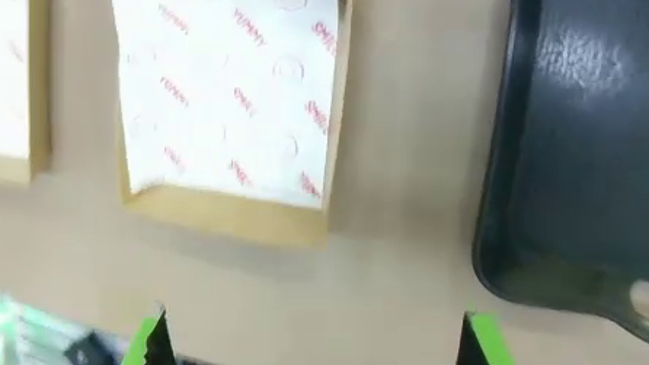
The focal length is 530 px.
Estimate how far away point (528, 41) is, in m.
0.244
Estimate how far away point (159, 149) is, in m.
0.316
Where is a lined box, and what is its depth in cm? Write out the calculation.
Position in the image: (233, 99)
Opposite edges: (120, 93), (341, 115)
Size in the image = sqrt((341 - 120)^2 + (115 - 93)^2) = 222 px
Actual size: about 12.7 cm
Depth = focal length * actual size / size in the image = 530 * 12.7 / 222 = 30.3 cm
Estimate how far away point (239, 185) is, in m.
0.315
